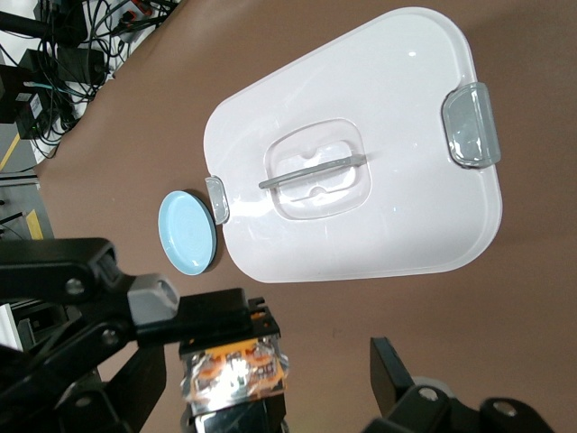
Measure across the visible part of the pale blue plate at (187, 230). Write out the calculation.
Physical size ~ 18.6 cm
Edge pixels: (182, 191), (192, 275)
Size in pixels = sqrt((192 - 182)**2 + (275 - 191)**2) = 85 px
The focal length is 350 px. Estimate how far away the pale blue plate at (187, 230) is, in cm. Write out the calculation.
Distance from the camera = focal length * physical size / size in pixels = 350 * 18.6 / 85 = 76.6 cm
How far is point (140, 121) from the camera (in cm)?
80.9
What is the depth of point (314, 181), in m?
0.380
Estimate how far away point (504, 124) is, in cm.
39.4
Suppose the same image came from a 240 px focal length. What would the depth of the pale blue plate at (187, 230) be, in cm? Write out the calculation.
Distance from the camera = focal length * physical size / size in pixels = 240 * 18.6 / 85 = 52.5 cm
